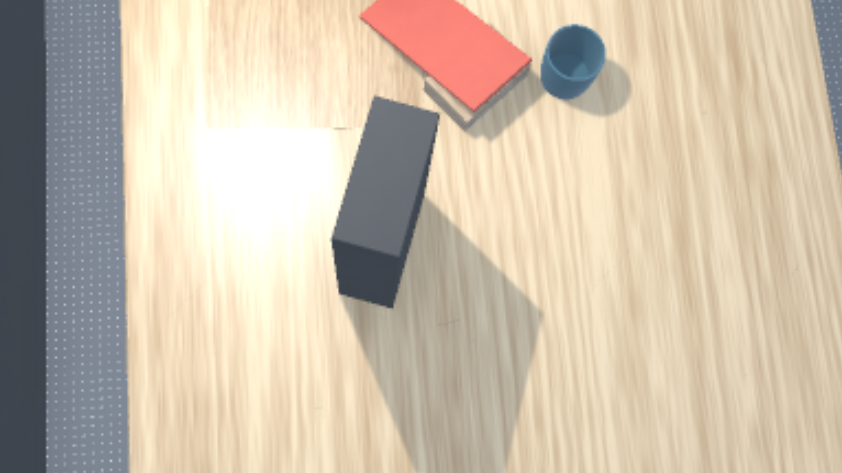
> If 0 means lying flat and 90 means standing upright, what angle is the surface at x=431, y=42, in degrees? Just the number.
18
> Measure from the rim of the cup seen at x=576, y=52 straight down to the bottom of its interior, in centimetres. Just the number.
6
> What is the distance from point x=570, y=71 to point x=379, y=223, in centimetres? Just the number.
36
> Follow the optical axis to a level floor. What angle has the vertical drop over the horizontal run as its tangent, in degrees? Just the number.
77
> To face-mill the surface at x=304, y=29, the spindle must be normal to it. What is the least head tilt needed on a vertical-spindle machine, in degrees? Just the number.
0
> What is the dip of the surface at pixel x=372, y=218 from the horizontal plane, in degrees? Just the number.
0
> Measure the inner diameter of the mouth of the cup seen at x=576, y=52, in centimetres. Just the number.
5
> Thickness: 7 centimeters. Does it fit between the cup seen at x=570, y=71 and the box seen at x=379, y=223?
Yes
